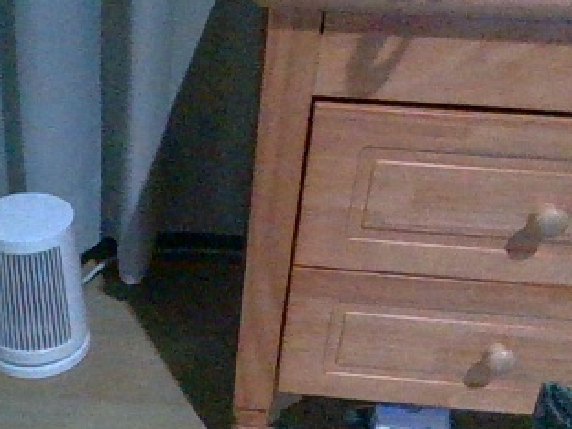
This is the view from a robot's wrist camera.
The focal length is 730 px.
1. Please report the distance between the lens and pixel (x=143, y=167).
The distance between the lens and pixel (x=143, y=167) is 86.2cm.
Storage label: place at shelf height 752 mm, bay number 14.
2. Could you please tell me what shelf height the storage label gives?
The label gives a shelf height of 752 mm.
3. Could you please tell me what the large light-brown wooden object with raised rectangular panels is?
It is a wooden chest of drawers.
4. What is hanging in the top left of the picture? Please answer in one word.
Curtain
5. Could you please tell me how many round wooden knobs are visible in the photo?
Two knobs
